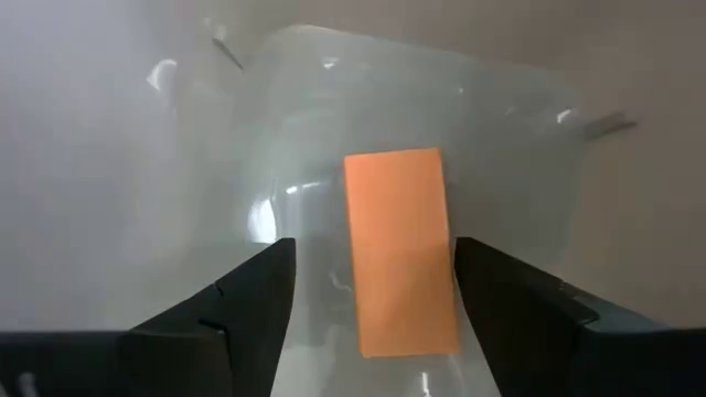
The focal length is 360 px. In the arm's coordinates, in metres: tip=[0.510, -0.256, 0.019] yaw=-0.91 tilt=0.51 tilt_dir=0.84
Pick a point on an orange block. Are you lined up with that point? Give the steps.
Orange block: pixel (398, 189)
Where the gripper would land: (386, 258)
Gap right in the picture ≈ 0.004 m
Gap up in the picture ≈ 0.018 m
Picture right, in the arm's axes = (cos(yaw), sin(yaw)) = (cos(-0.91), sin(-0.91)) = (0.614, -0.790)
Picture up, in the arm's axes = (-sin(yaw), cos(yaw)) = (0.790, 0.614)
Move = gap right × picture right + gap up × picture up = 0.004 × (0.614, -0.790) + 0.018 × (0.790, 0.614) = (0.017, 0.008) m
Target = tip + move = (0.510, -0.256) + (0.017, 0.008) = (0.527, -0.248) m
Length of the move = √(0.017² + 0.008²) = 0.019 m
Lined up (within 0.02 m)? 0.019 < 0.02, so yes
